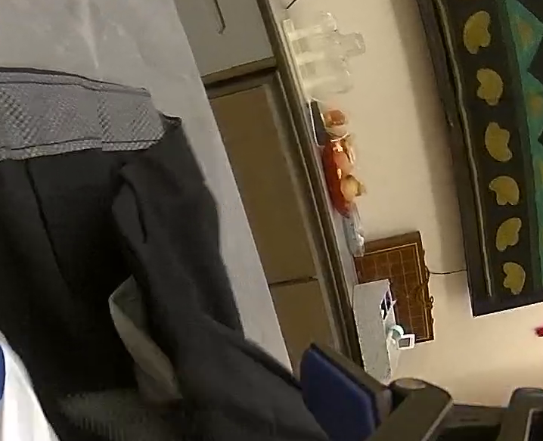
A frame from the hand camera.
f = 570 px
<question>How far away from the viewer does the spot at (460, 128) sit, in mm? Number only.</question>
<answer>1662</answer>
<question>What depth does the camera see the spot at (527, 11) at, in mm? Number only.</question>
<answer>1485</answer>
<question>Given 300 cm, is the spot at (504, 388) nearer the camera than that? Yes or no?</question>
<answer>yes</answer>
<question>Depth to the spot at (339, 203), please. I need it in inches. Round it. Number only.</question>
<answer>65</answer>
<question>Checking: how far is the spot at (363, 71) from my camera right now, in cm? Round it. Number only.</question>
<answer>170</answer>
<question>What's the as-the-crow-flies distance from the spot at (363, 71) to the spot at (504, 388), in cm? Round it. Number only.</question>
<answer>139</answer>
